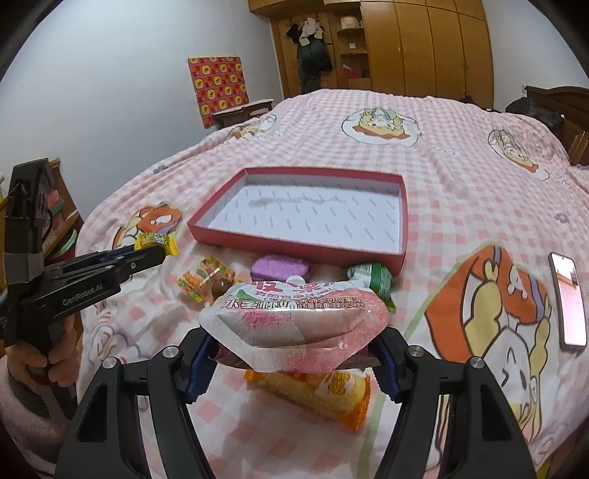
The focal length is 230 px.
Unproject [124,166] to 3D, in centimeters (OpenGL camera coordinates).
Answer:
(-129.7, 61.9, -128.0)

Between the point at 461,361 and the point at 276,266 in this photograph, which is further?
the point at 276,266

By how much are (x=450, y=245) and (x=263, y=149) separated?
0.518 meters

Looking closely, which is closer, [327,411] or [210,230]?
[327,411]

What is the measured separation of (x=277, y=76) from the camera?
9.230ft

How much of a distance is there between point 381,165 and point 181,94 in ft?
6.643

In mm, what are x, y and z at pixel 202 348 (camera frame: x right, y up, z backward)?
(-35, -38, -75)

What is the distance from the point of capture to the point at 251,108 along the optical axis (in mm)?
2002

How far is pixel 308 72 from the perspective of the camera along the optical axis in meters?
2.618

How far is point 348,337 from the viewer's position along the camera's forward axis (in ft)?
0.244

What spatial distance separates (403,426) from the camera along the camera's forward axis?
0.128ft

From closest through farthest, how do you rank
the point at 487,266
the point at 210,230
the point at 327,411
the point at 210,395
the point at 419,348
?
1. the point at 419,348
2. the point at 327,411
3. the point at 210,395
4. the point at 487,266
5. the point at 210,230

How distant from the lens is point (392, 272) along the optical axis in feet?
0.715

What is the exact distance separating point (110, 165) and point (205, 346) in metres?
1.827

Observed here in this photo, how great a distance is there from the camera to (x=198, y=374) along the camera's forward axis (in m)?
0.066

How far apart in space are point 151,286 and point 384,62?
118.99 inches

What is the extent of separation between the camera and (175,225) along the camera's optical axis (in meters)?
0.351

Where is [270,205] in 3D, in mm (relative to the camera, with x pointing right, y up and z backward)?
(-39, 66, -346)

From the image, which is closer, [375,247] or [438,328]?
[438,328]

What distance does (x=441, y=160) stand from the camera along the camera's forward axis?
1.263 feet

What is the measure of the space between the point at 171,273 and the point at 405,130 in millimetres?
764

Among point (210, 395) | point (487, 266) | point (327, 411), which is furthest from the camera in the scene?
point (487, 266)

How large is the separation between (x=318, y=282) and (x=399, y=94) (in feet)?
9.495
